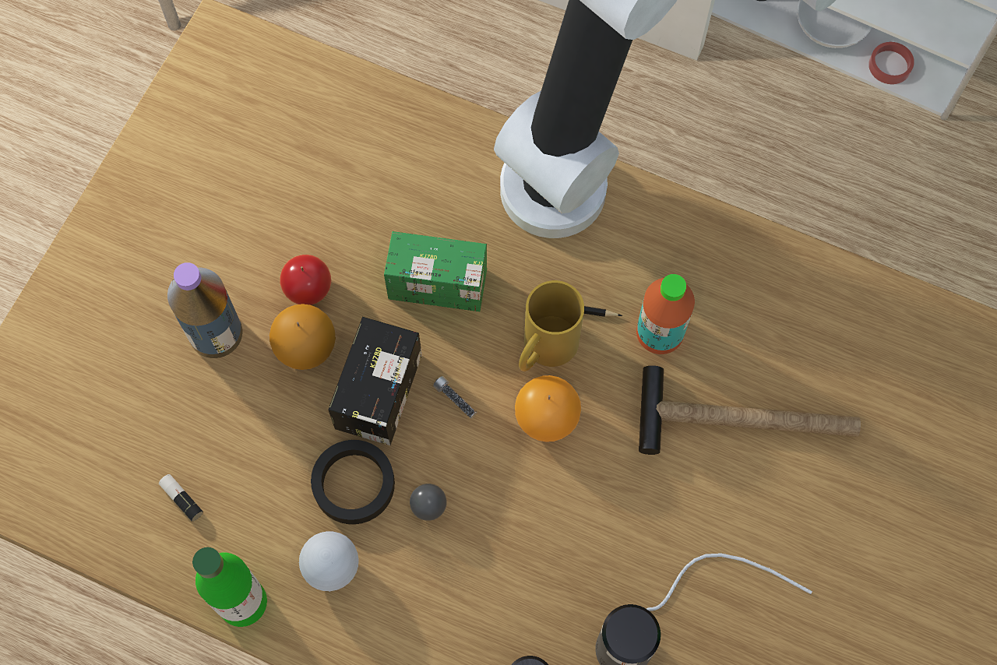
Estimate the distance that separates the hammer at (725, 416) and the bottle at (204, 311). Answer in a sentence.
A straight line from the hammer at (725, 416) to the bottle at (204, 311) would be 0.66 m long.

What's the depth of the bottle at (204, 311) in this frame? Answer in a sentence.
The depth of the bottle at (204, 311) is 1.72 m.

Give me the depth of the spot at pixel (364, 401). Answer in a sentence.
The spot at pixel (364, 401) sits 1.75 m from the camera.

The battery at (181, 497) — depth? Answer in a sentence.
The camera sees the battery at (181, 497) at a depth of 1.77 m.

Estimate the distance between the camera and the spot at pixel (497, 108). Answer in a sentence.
The spot at pixel (497, 108) lies at roughly 3.06 m from the camera.

